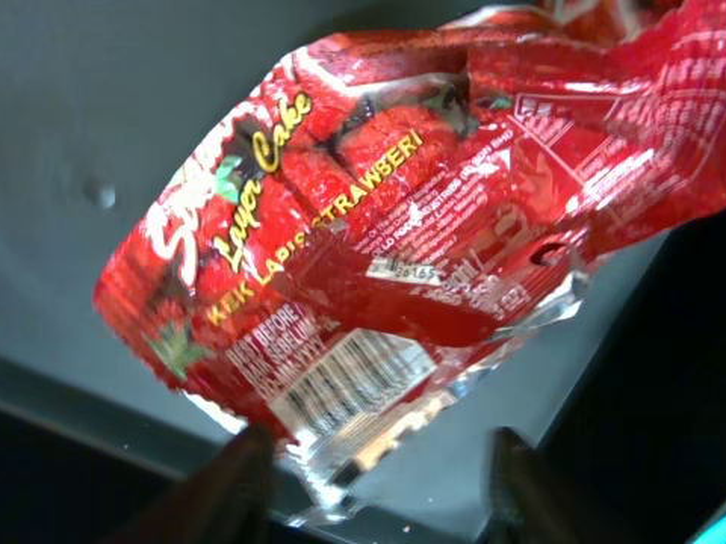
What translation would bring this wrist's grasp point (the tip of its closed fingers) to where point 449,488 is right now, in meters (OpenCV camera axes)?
(0.021, 0.026, 0.039)

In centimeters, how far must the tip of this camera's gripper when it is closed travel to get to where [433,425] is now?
3.7

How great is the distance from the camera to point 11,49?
113 mm

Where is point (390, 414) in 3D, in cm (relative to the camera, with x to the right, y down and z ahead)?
(0.5, 2.5, 8.7)

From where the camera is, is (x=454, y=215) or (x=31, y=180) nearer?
(x=454, y=215)

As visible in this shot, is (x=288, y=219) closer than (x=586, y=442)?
Yes

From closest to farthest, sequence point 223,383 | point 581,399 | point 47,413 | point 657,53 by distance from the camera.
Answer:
point 657,53 → point 223,383 → point 581,399 → point 47,413

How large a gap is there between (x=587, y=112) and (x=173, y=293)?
0.076m

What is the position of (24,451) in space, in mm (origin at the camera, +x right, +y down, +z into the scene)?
(-104, 55, 153)

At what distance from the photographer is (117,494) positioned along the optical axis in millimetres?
151

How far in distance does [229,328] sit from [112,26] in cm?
7.1

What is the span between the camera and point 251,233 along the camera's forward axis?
8.4 cm

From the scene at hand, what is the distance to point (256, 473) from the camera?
83 millimetres

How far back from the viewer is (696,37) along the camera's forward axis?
60 millimetres

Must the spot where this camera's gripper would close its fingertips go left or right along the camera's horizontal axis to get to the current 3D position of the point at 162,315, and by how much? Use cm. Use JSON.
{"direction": "left", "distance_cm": 4.1}

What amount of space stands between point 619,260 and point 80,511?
16.1 cm

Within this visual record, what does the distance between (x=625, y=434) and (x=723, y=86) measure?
0.065m

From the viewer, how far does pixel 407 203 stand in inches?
2.88

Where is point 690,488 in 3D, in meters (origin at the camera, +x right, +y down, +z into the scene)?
(0.053, 0.035, 0.076)

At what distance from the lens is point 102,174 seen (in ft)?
0.394

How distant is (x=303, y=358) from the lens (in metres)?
0.086

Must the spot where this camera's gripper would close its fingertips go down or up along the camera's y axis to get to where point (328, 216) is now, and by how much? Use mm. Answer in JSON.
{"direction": "up", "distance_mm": 43}

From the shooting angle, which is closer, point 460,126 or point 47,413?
point 460,126

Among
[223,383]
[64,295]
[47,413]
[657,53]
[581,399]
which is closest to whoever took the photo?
[657,53]

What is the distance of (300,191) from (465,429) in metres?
0.080

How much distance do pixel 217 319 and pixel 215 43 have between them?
0.189ft

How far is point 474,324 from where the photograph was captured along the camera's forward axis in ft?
0.255
